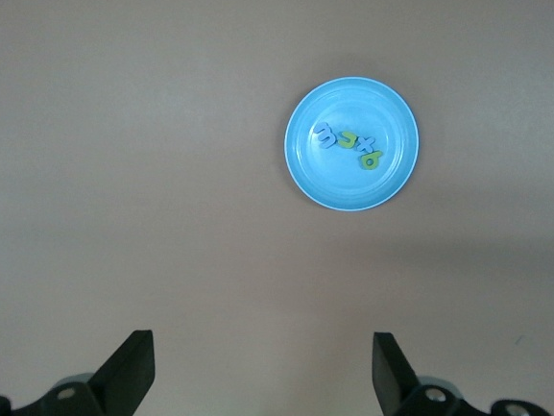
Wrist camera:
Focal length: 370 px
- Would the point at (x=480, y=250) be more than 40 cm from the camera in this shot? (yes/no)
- Yes
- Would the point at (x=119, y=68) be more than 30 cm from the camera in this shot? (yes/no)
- Yes
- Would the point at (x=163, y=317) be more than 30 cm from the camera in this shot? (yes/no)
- Yes
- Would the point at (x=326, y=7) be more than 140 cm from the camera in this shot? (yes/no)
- No
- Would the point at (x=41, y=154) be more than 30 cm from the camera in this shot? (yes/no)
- Yes
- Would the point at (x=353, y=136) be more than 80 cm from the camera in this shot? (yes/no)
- No
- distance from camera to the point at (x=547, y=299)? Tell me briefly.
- 58.5 cm, roughly.
